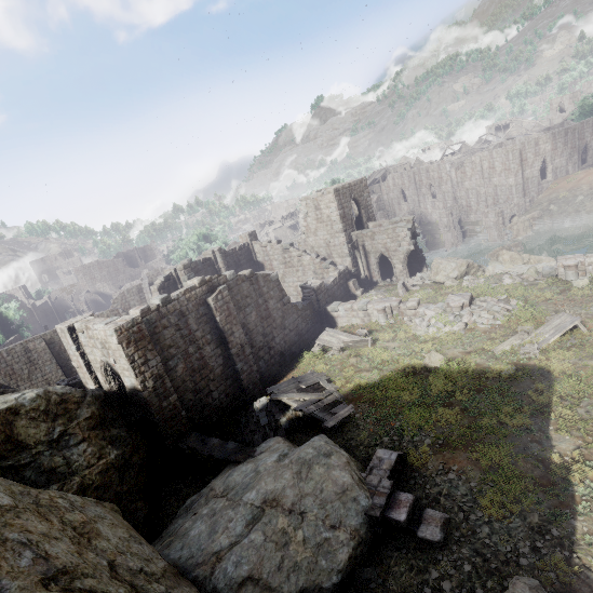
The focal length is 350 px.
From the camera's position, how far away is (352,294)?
3007 cm

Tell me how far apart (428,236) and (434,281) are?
34.5 m

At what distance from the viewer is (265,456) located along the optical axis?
1261cm

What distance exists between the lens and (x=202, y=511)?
426 inches

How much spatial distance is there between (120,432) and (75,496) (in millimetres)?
4698

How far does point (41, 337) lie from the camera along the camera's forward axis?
30683mm

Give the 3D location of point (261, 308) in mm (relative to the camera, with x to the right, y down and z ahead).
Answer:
(-2161, 742, 21234)

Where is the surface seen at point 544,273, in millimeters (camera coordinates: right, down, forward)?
(15547, -1410, 22196)

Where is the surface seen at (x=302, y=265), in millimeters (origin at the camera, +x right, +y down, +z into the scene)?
(546, -2856, 31745)

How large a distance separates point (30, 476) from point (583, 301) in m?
24.2

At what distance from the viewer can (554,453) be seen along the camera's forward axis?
34.5 feet

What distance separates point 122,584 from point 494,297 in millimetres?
21650

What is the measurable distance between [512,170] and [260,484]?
164ft

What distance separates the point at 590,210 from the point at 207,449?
46.6 meters

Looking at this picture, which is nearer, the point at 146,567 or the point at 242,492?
the point at 146,567

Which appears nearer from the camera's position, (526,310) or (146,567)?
(146,567)

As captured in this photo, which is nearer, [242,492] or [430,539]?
[430,539]

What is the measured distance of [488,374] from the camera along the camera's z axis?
49.1 ft

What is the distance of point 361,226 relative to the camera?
121ft

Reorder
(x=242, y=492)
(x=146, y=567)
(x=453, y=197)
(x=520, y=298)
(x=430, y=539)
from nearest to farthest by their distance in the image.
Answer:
1. (x=146, y=567)
2. (x=430, y=539)
3. (x=242, y=492)
4. (x=520, y=298)
5. (x=453, y=197)

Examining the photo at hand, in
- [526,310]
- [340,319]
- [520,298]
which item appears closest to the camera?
[526,310]

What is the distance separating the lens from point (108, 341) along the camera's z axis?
46.6ft

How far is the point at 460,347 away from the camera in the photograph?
58.1 ft
